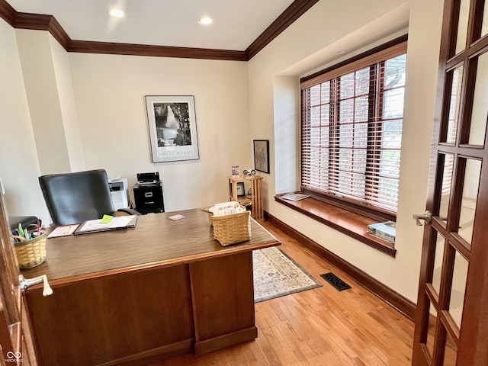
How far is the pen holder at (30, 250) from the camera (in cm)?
123.9
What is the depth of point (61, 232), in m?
1.72
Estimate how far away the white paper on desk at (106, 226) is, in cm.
179.9
